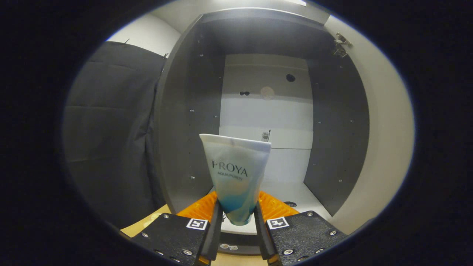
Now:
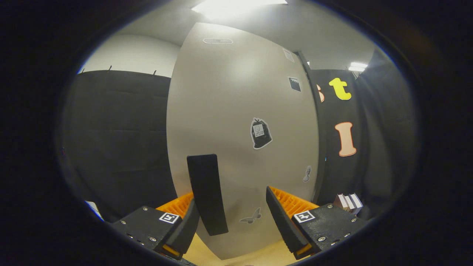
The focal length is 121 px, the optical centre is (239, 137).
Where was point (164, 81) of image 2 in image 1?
[132, 51]
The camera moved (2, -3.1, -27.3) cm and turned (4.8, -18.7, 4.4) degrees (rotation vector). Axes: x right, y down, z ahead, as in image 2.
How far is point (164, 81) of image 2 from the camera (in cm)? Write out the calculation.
Same point in image 1: (132, 51)
Lens distortion: too large to triangulate
Depth by eye ≈ 95.4 cm
